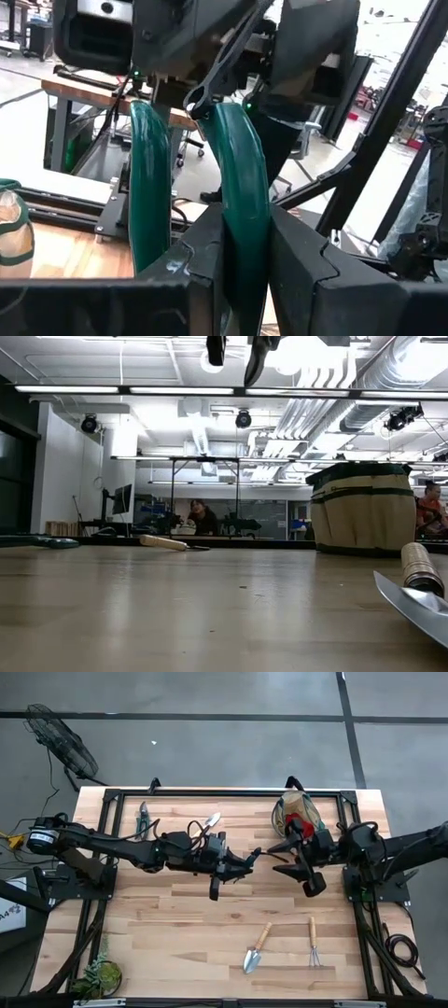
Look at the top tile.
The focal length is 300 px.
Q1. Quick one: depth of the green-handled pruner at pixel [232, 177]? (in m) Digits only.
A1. 0.089

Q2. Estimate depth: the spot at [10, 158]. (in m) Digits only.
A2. 2.231

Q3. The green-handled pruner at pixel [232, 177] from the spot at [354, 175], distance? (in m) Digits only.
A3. 0.510

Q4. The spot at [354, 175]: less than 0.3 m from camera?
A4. no

